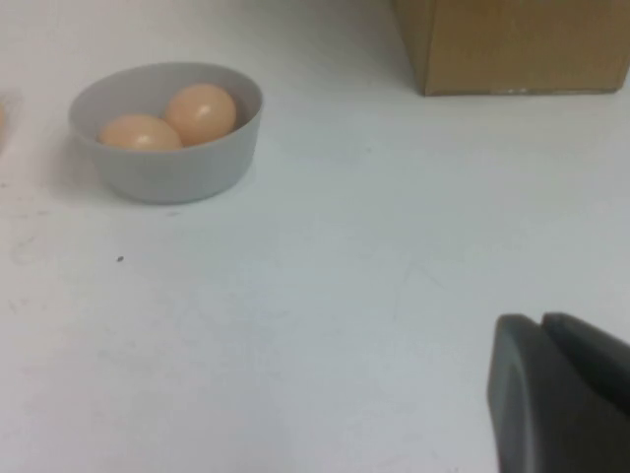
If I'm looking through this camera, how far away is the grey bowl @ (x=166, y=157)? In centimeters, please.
about 33.9 cm
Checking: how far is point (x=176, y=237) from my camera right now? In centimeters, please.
about 35.0 cm
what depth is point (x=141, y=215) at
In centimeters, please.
about 36.7 cm
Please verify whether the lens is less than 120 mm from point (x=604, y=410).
yes
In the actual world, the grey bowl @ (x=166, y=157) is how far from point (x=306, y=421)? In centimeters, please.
about 17.1 cm
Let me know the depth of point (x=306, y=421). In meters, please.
about 0.252 m
